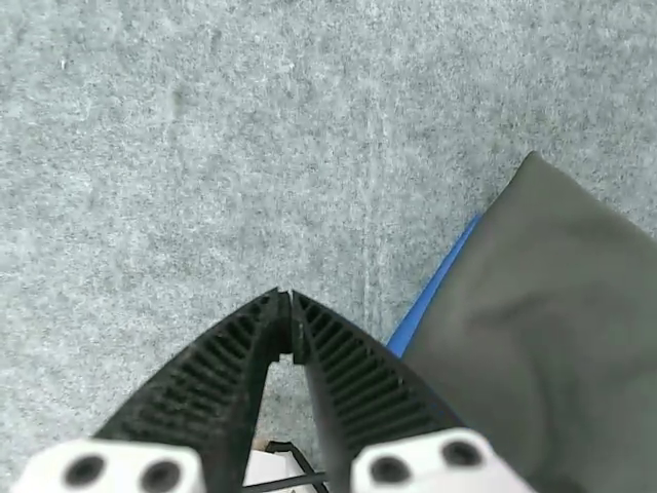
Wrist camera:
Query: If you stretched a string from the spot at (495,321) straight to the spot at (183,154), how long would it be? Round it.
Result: My estimate is 17 centimeters.
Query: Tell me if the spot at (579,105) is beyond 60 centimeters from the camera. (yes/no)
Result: No
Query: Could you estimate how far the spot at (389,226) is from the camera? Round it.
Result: Roughly 25 centimeters from the viewpoint.
